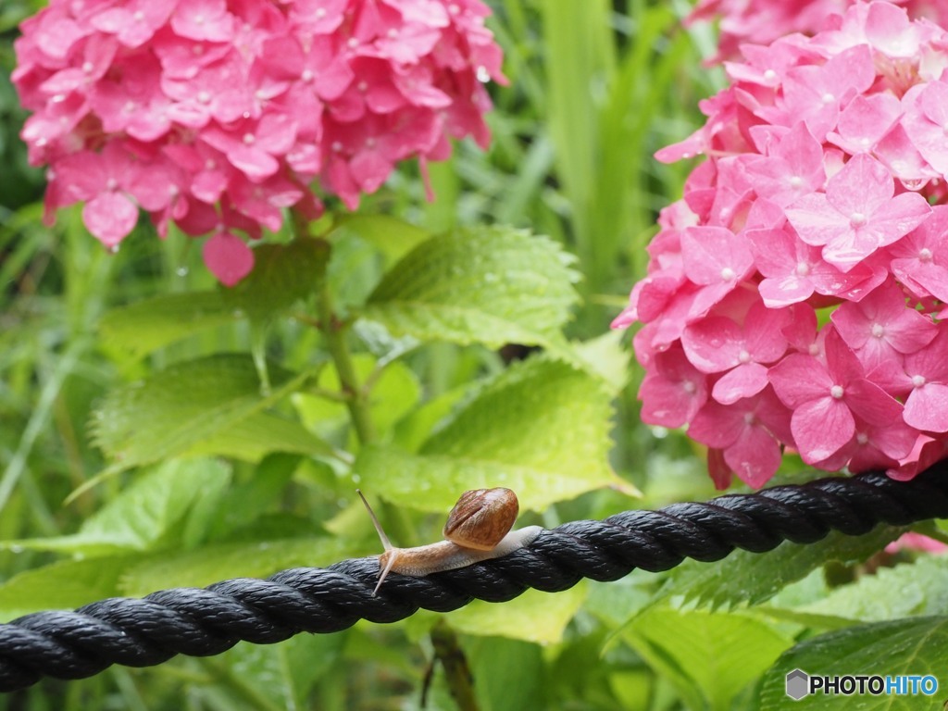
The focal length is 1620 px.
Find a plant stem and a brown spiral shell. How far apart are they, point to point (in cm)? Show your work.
Plant stem: at (340, 349), depth: about 56.0 cm
Brown spiral shell: at (481, 517), depth: about 37.3 cm
Difference across the image: about 6.2 cm
Depth difference = 56.0 - 37.3 = 18.7 cm
Straight-line distance = sqrt(difference across the image^2 + depth difference^2) = sqrt(6.2^2 + 18.7^2) = 19.7 cm
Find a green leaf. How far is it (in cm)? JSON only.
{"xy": [507, 442], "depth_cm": 53.9}
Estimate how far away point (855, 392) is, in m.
0.399
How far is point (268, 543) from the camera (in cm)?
55.7
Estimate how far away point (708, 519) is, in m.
0.385
